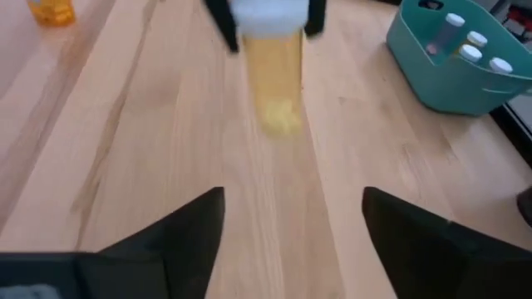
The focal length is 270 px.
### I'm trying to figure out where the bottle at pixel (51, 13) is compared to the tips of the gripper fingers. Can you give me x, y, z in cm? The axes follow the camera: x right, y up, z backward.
(-24.1, 16.4, -17.5)

